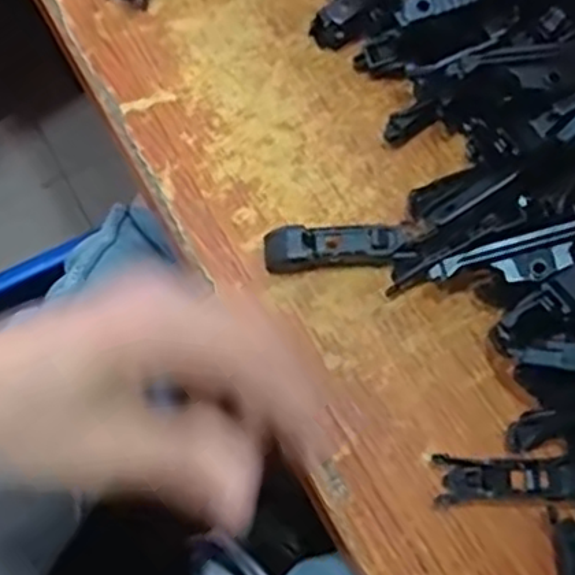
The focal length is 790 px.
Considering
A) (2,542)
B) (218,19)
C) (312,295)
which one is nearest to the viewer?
(312,295)

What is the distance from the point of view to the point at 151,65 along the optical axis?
15.14 inches

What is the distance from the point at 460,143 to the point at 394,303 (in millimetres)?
89

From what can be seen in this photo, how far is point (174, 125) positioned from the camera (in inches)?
14.82

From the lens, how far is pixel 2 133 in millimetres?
995

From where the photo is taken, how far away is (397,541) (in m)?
0.33

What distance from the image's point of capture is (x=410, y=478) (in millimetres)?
337

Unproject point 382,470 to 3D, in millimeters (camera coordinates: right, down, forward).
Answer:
(40, 78, 337)

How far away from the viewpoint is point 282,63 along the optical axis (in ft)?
1.29

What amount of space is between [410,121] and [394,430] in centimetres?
14.3

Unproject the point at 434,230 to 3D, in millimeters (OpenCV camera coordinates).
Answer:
(66, -25, 356)

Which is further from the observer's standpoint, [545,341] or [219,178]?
[219,178]

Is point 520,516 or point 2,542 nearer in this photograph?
point 520,516

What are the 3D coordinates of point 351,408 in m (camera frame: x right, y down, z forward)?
(0.028, 0.053, 0.344)

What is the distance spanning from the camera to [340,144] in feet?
1.26

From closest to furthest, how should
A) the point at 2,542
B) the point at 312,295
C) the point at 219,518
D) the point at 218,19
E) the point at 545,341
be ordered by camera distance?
the point at 219,518 → the point at 545,341 → the point at 312,295 → the point at 218,19 → the point at 2,542

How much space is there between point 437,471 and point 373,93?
0.18 m

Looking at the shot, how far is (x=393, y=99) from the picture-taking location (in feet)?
1.29

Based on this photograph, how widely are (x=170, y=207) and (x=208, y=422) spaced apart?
15.3 cm

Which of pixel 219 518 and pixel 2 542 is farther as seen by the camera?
pixel 2 542

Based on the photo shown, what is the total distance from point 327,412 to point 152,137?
0.497 feet

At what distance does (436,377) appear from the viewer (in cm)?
35.4

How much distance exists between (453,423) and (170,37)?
0.23m
